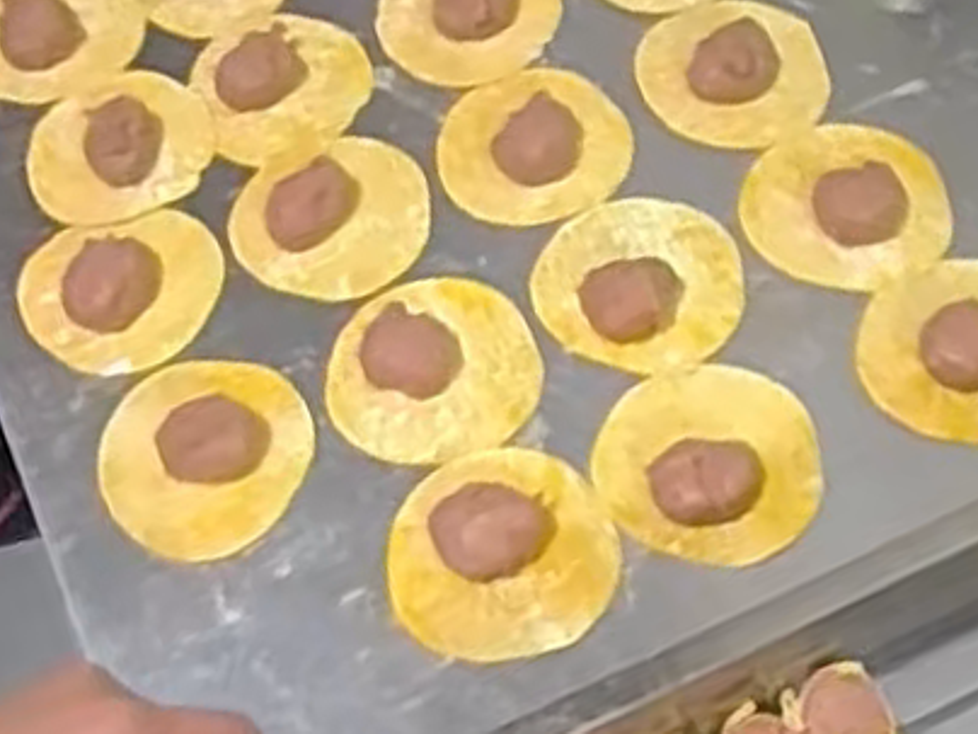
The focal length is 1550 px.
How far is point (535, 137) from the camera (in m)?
0.66
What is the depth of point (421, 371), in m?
0.60
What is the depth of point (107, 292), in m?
0.63
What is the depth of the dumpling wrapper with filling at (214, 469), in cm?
58.8
